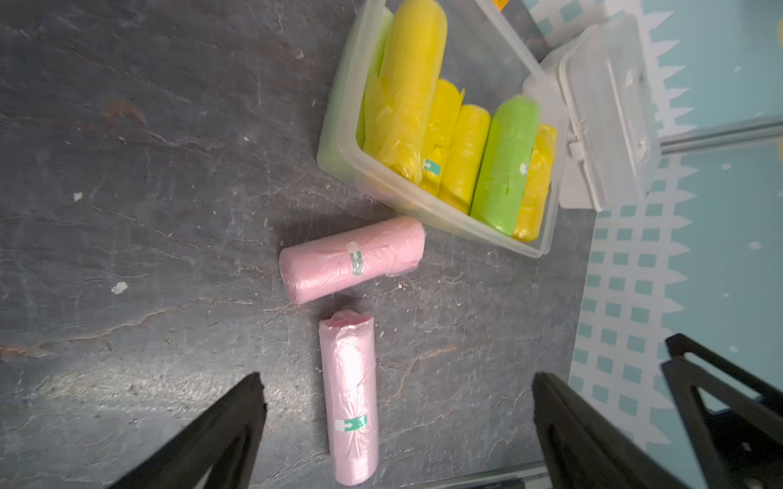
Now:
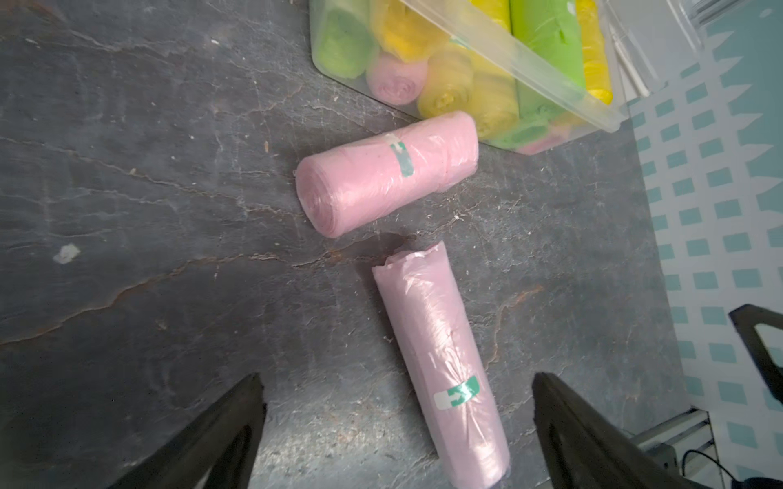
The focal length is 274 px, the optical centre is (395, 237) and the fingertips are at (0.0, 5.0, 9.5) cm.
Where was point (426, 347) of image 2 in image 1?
[338, 389]
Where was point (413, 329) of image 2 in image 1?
[333, 375]
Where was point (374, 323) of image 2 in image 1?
[311, 357]
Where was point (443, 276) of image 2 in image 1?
[365, 345]
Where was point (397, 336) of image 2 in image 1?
[324, 372]
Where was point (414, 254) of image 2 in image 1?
[348, 326]
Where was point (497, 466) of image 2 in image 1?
[364, 473]
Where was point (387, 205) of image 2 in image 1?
[338, 289]
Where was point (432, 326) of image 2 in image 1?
[346, 378]
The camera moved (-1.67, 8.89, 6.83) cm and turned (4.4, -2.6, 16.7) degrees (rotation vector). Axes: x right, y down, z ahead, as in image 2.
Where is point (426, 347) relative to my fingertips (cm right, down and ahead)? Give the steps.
Same point in image 1: (338, 389)
Lens distortion: small, but non-square pixels can throw off triangulation
Depth by eye ≈ 16.1 cm
Right of the camera ≈ 1.8 cm
Down from the camera ≈ 6.1 cm
From the fingertips = (right, down, depth) − fingertips = (1.8, 6.1, 16.1) − (0.0, 5.0, 9.5) = (1.8, 1.1, 6.6) cm
Would closing now pinch that exact spot? no
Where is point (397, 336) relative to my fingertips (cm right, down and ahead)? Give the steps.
Same point in image 1: (324, 372)
Lens distortion: small
Without the rotation = (324, 372) rotated by (-4.4, 2.6, -16.7) degrees = (380, 412)
Parallax in y = 412 − 336 = 76 px
Pixels from centre = 412 − 237 = 175 px
Depth = (focal length × move down − pixels from centre × move ahead) / parallax = (274 × 8.89 − 175 × 6.83) / 76 = (2435.86 − 1195.25) / 76 = 1240.61 / 76 = 16.3 cm
Right of the camera ≈ 0.2 cm
Down from the camera ≈ 5.5 cm
From the fingertips = (right, down, depth) − fingertips = (0.2, 5.5, 16.3) − (0.0, 5.0, 9.5) = (0.2, 0.5, 6.8) cm
Would closing now pinch that exact spot? no
